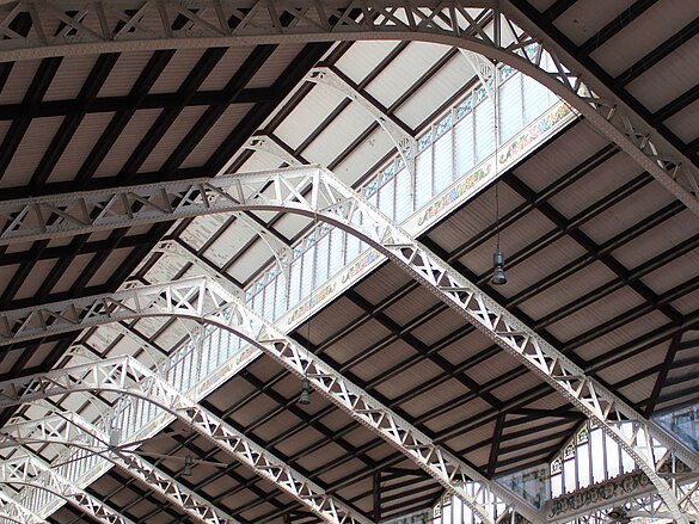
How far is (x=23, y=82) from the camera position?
16.6 m

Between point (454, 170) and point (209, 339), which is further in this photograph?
point (209, 339)

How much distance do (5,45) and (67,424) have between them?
33861 millimetres

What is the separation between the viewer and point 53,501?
5319cm

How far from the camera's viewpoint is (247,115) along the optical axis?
2053cm

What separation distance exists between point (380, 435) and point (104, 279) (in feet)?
38.0

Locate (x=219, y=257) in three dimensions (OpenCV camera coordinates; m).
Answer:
(-4.37, -0.14, 33.79)

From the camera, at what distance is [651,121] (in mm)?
20151

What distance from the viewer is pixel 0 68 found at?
16.0 m

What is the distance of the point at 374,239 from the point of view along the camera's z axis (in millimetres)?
25197

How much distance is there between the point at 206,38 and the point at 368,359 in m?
18.4

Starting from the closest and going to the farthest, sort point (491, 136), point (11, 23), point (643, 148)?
point (11, 23) < point (643, 148) < point (491, 136)

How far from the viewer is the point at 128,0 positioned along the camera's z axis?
14.0m

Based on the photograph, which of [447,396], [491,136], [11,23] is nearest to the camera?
[11,23]

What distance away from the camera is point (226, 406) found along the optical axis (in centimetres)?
3734

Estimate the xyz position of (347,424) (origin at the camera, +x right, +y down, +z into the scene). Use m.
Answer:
(-0.08, 5.92, 35.43)

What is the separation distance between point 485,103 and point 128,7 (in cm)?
1241

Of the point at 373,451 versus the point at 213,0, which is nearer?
the point at 213,0

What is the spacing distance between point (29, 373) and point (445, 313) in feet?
48.9

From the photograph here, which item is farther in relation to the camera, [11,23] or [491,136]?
[491,136]

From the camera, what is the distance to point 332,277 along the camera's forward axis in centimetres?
2943

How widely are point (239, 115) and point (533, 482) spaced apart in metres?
19.3

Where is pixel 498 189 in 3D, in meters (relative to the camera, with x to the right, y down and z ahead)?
(3.64, -1.78, 23.67)
